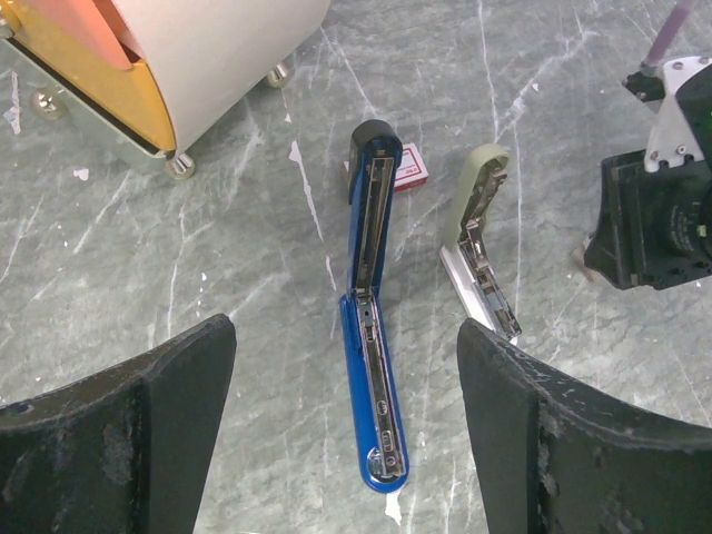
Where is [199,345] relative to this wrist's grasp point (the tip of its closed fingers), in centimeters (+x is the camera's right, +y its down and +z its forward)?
(-3.4, 0.1, -3.2)

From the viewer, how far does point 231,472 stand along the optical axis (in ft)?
1.144

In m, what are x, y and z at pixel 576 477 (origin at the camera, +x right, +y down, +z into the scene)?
(0.031, 0.030, 0.066)

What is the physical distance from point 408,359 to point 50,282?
0.287 metres

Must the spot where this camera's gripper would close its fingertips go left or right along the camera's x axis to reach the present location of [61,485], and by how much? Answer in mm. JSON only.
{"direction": "left", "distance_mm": 36}

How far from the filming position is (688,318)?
17.25 inches

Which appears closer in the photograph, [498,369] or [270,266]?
[498,369]

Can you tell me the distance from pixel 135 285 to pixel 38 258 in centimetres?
7.7

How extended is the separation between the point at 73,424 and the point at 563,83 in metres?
0.549

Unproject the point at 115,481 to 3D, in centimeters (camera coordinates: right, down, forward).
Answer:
(-3.9, 3.5, 7.8)

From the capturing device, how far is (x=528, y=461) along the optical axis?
0.278 feet

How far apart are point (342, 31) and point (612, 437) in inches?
19.60

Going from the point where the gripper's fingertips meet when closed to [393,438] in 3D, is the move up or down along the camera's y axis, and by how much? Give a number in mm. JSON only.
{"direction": "down", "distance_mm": 105}

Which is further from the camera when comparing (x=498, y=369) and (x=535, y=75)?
(x=535, y=75)

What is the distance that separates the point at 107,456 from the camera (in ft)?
0.250

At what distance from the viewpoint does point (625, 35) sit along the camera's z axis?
53.7cm

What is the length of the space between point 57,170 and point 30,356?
0.501 feet

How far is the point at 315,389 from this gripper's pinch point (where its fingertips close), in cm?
24.0

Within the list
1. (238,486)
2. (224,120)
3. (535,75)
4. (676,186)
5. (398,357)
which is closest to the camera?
(676,186)

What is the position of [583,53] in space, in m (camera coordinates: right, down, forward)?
(0.249, -0.233, 0.519)

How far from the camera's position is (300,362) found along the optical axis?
0.380 meters

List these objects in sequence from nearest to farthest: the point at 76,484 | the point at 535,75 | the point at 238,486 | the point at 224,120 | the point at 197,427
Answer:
the point at 76,484
the point at 197,427
the point at 238,486
the point at 224,120
the point at 535,75

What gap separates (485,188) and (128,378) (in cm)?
29.8

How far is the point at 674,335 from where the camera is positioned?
431 millimetres

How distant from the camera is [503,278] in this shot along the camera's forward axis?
42.4 cm

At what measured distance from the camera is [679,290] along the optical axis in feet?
1.463
